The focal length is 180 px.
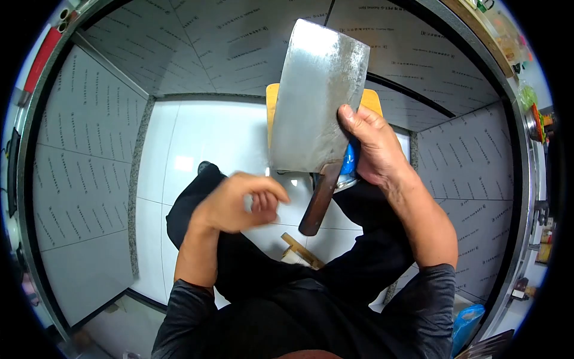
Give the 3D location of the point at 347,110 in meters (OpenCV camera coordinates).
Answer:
(0.080, -0.080, 0.204)

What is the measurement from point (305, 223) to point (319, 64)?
22.1 cm

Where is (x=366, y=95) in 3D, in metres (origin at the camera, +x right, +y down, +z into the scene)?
(0.272, -0.256, 0.503)

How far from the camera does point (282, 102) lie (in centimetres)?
19.6

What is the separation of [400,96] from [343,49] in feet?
1.875

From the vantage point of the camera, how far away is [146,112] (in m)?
0.832

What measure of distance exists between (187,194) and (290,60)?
0.413m

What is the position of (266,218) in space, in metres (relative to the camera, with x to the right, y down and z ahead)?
(-0.021, 0.058, 0.248)

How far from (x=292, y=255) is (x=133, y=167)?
1.000 meters

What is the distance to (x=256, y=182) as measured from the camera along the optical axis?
0.805ft

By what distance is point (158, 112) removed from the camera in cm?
87.5

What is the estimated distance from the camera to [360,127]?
20.5 centimetres

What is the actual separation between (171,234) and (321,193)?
1.194ft

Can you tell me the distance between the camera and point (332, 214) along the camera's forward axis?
893 mm

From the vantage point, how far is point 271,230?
84.5 centimetres

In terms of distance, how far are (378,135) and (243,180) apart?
18.3 cm

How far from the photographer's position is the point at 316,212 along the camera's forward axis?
10.26 inches

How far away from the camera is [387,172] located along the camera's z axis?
0.214 m
